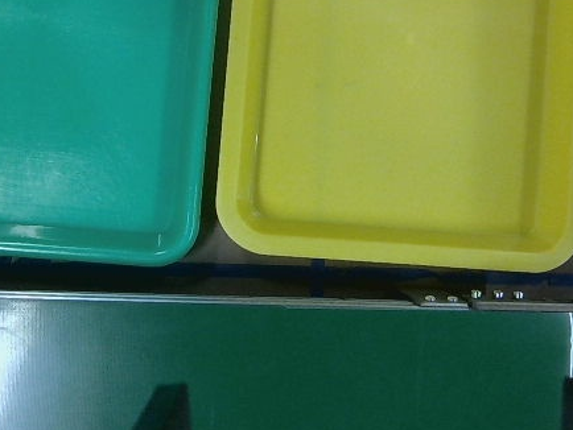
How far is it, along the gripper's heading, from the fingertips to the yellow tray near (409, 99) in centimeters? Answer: 31.1
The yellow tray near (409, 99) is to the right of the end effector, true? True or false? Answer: true
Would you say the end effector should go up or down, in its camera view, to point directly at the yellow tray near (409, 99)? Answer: up
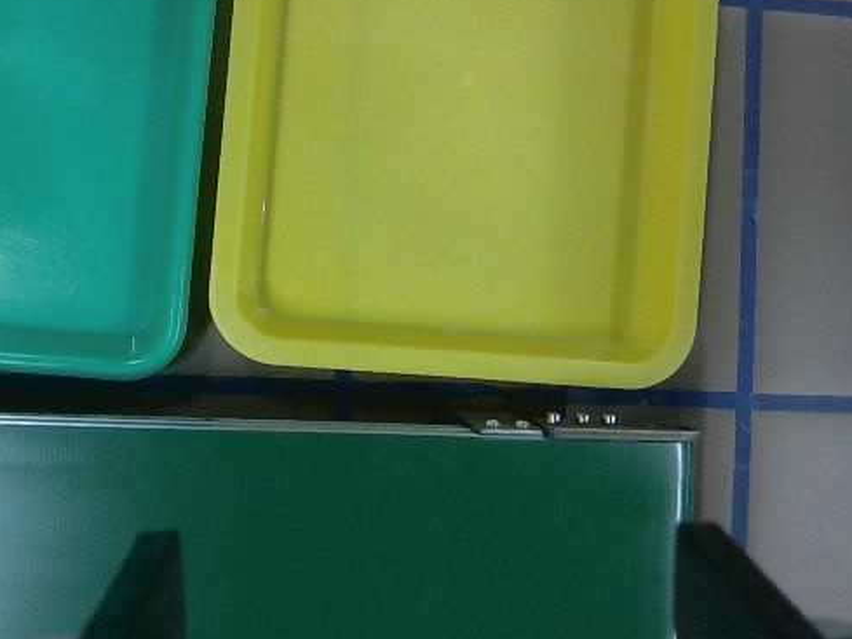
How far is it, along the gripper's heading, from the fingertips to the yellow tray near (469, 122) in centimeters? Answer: 31.2
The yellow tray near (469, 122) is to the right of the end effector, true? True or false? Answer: true
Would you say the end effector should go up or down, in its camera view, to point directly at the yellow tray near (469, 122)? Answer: up
